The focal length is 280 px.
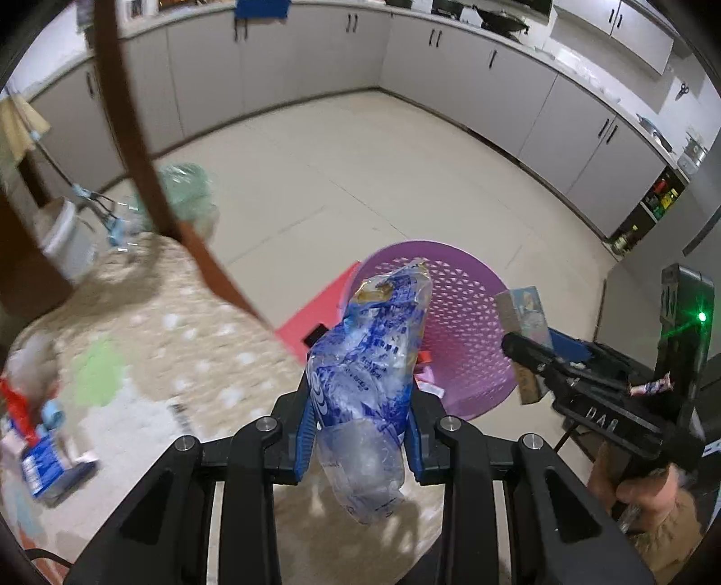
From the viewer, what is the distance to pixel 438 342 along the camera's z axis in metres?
0.452

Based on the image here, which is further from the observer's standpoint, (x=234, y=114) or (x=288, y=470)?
(x=234, y=114)

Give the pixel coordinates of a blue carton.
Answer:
[50, 464]

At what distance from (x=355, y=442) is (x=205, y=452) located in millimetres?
47

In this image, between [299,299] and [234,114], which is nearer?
[299,299]

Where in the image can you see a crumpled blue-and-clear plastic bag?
[370,360]

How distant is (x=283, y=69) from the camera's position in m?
1.136

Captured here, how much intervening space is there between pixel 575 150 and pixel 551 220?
49.7 cm

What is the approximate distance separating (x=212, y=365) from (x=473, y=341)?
333mm

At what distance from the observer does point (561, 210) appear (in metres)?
1.257

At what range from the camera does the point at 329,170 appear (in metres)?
1.057

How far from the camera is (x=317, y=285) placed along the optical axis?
2.530ft

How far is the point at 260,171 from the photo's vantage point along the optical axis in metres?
1.011

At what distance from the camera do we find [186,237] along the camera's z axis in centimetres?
27.7

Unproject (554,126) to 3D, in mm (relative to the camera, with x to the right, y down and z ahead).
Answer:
(1113, -984, 1044)

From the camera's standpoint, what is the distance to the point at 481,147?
4.753 feet

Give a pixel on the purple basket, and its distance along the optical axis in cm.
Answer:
(469, 315), 37.4 cm

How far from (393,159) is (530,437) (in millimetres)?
1318

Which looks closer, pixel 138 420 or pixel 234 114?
pixel 138 420

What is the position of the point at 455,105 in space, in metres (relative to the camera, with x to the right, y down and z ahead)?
(0.647, -1.301, 1.438)

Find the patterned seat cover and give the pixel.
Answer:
[171, 342]
